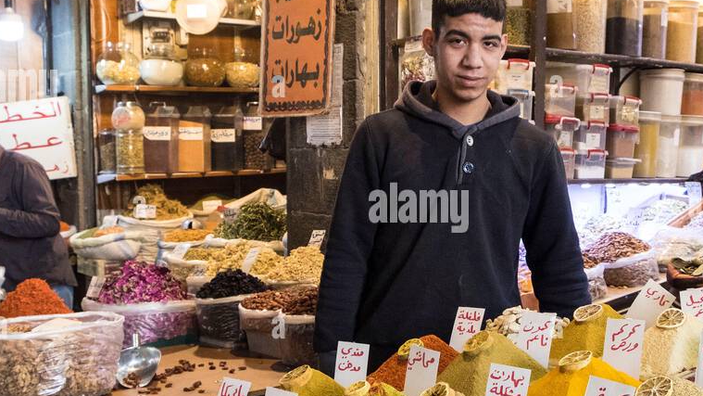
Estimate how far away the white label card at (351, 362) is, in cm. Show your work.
Edges: (346, 342), (346, 388)
Physical span ≈ 8.7 cm
Apparent span = 388 - 342 = 46 px
Focal length ≈ 880 px
Distance = focal length · physical span / apparent span = 880 · 8.7 / 46 = 166.4 cm
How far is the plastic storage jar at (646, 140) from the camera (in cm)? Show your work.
Edges: (650, 111), (645, 177)
Physical span ≈ 34.9 cm
Apparent span = √((650 - 645)² + (177 - 111)²) = 66 px
Distance = focal length · physical span / apparent span = 880 · 34.9 / 66 = 465.3 cm
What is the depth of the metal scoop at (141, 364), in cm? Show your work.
Edges: (151, 345), (122, 388)
Physical span ≈ 15.1 cm
Apparent span = √((151 - 122)² + (388 - 345)²) = 52 px
Distance = focal length · physical span / apparent span = 880 · 15.1 / 52 = 255.5 cm
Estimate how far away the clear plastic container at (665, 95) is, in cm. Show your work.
Edges: (664, 68), (664, 115)
Physical span ≈ 24.3 cm
Apparent span = 115 - 68 = 47 px
Distance = focal length · physical span / apparent span = 880 · 24.3 / 47 = 455.0 cm
